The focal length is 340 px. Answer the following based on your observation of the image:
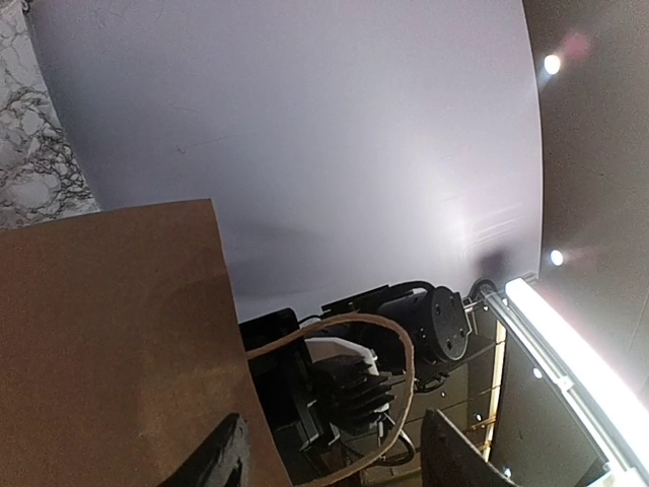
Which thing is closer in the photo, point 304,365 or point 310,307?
point 304,365

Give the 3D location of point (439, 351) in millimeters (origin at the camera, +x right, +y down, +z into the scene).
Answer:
(75, 69, 220)

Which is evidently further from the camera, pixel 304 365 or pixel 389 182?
pixel 389 182

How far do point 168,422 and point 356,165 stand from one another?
1.925ft

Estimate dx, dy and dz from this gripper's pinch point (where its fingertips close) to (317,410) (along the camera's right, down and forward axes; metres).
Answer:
(-0.009, 0.052, 0.115)

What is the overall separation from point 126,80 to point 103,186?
210 millimetres

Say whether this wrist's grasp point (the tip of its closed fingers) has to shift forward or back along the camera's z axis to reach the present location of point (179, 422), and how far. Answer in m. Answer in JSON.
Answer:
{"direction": "forward", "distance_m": 0.043}

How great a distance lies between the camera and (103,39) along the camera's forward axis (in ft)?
1.469

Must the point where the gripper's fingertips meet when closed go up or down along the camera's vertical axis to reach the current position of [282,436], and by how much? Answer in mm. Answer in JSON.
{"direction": "down", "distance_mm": 61}

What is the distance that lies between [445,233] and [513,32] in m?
0.483

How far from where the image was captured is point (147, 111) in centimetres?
53.1

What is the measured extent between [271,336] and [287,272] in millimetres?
518

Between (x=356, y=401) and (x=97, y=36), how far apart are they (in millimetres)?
700

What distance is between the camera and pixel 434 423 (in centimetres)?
8.3

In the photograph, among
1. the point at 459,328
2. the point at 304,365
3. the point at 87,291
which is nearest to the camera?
the point at 87,291

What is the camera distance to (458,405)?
12.282 ft

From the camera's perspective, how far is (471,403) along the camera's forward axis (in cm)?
374.9

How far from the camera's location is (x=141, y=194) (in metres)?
0.597

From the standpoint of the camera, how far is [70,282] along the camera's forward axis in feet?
0.424

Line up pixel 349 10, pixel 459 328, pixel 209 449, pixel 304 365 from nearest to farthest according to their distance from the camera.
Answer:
1. pixel 209 449
2. pixel 304 365
3. pixel 459 328
4. pixel 349 10

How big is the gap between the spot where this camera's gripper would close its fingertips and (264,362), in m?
0.115

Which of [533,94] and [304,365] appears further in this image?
[533,94]

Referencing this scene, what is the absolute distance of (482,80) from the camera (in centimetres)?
59.9

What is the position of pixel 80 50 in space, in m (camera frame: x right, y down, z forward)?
(-0.465, -0.371, 0.444)

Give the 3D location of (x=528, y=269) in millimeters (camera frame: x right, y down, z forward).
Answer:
(555, 54, 850)

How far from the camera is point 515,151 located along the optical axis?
2.245 feet

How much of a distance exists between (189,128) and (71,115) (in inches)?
9.67
